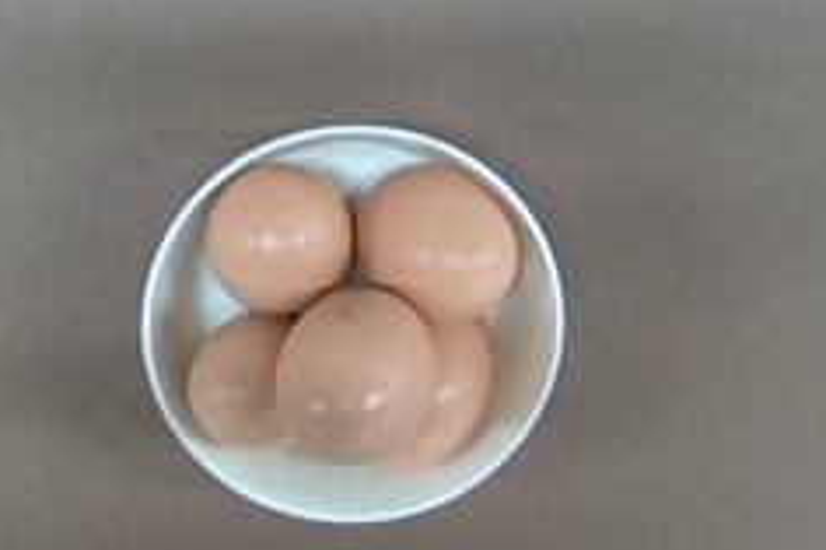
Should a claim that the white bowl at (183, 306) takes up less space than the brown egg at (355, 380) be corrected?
yes

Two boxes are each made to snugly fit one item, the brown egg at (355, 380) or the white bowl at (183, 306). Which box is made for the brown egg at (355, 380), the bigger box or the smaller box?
the smaller box

